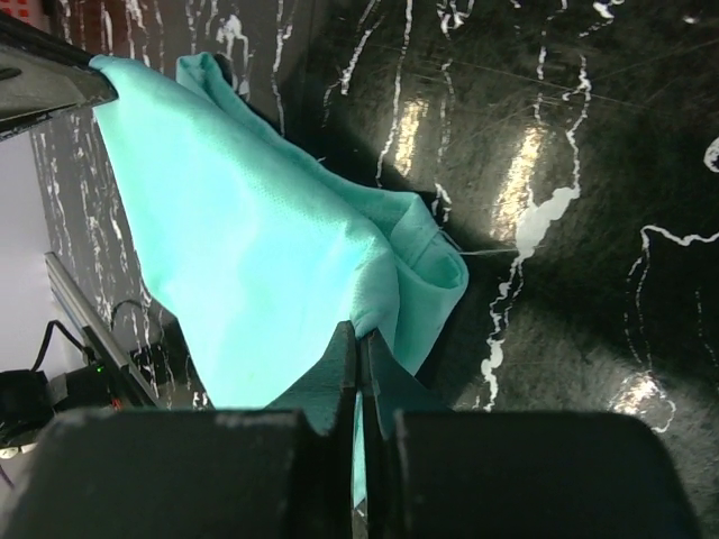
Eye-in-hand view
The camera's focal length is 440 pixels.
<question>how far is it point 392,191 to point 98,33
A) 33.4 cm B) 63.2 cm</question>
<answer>A) 33.4 cm</answer>
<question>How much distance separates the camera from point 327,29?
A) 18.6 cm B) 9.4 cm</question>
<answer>A) 18.6 cm</answer>
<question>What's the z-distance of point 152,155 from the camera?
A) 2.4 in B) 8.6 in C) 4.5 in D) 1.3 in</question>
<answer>B) 8.6 in</answer>
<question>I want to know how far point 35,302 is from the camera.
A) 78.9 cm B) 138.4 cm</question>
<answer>A) 78.9 cm</answer>
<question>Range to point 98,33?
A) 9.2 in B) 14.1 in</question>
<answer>B) 14.1 in</answer>
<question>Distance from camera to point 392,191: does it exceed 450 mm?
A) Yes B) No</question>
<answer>B) No</answer>
